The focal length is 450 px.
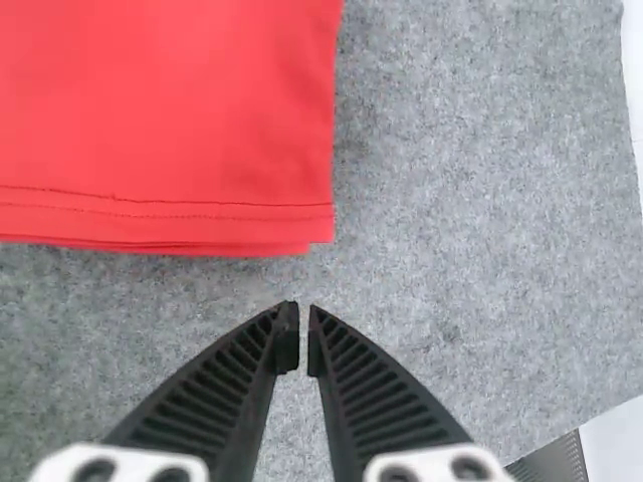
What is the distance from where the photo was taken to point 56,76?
0.583ft

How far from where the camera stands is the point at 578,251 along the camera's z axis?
1.085 ft

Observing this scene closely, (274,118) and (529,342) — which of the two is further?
(529,342)

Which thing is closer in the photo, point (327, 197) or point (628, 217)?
point (327, 197)

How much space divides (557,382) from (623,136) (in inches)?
7.58

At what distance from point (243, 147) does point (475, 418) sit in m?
0.227

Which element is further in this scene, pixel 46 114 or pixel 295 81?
pixel 295 81

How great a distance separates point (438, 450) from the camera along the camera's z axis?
0.258ft

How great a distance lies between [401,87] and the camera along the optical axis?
268 millimetres

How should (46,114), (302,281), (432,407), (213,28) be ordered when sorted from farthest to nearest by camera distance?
(302,281) > (213,28) > (46,114) > (432,407)

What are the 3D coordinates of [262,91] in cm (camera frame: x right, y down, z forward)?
(-3.1, -6.8, 20.6)

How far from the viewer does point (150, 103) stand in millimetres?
189

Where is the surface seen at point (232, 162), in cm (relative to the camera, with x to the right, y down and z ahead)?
(-4.4, -3.5, 20.0)

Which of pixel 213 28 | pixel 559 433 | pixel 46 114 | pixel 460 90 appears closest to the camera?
pixel 46 114

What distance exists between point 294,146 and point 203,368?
5.21 inches

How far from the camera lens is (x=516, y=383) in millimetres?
310

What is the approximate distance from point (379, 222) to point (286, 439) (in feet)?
0.428

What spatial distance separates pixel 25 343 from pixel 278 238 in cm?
11.7

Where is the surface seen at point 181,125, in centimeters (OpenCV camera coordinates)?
(-6.4, -5.0, 19.3)

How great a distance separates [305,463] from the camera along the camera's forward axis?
25.0 centimetres

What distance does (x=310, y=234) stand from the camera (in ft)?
0.693

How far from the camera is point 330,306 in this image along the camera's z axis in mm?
254

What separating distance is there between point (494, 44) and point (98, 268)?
26.9 cm
